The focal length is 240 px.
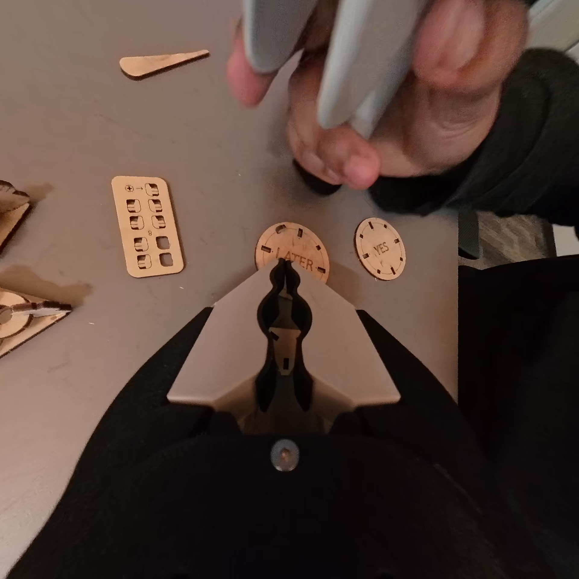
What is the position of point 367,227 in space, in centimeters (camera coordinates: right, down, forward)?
(6.2, -4.9, 19.3)

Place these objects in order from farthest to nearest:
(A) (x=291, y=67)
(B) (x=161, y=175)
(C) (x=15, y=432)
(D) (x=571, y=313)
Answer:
(A) (x=291, y=67) > (D) (x=571, y=313) > (B) (x=161, y=175) > (C) (x=15, y=432)

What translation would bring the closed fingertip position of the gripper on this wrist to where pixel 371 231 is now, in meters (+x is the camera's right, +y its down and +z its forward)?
(0.065, -0.032, 0.041)

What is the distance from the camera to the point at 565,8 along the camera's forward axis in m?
2.079

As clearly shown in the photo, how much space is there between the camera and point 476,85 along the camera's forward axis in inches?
2.95

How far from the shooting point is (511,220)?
1.996 metres

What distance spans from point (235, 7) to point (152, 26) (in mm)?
75

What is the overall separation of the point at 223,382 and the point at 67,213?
11.4 cm

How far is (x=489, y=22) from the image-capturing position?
62mm

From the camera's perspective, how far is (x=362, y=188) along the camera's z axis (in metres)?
0.103

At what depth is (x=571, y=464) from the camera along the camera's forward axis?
13.8cm

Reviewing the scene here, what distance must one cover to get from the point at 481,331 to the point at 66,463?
0.282 metres

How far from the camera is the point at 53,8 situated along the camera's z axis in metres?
0.128

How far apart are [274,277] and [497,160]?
0.166 metres

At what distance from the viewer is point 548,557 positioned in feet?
0.440

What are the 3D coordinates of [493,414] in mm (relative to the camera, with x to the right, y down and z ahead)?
(146, 90, 175)

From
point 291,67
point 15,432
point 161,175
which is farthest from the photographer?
point 291,67

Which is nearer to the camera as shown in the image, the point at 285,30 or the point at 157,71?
the point at 285,30

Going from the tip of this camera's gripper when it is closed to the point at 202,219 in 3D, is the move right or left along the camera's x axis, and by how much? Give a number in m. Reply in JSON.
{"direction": "left", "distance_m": 0.050}

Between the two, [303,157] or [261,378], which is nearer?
[261,378]

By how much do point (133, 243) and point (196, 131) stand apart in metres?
0.083

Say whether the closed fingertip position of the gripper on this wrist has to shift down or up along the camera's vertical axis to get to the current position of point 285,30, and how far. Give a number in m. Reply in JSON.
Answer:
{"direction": "up", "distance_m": 0.059}

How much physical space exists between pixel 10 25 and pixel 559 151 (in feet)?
1.062

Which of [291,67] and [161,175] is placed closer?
[161,175]

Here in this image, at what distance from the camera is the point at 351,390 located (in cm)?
6.7

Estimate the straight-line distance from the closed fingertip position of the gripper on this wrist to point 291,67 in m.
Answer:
0.170

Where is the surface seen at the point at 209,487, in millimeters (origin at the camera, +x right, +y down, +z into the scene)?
(-15, 37, 45)
